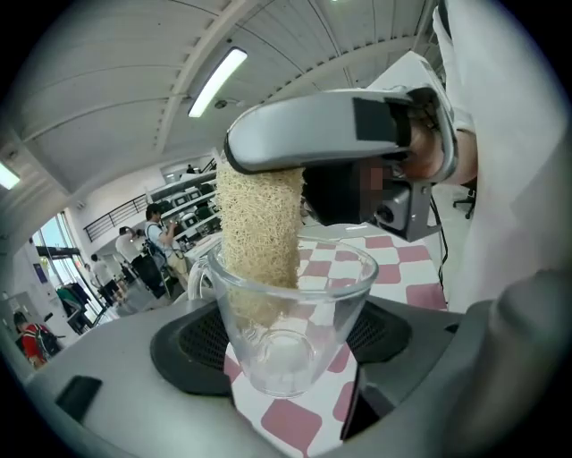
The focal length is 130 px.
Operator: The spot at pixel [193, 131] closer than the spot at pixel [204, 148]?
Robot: Yes.
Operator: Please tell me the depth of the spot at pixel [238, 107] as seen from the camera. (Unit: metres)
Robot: 2.17 metres.
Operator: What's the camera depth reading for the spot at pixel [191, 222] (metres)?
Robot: 2.16 metres.
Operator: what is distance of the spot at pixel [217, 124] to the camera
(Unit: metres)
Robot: 2.42 metres.
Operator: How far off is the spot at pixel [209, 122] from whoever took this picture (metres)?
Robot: 2.21 metres.
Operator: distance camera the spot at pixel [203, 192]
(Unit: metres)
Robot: 2.40 metres.
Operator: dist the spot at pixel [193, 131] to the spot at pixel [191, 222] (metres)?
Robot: 1.99 metres.
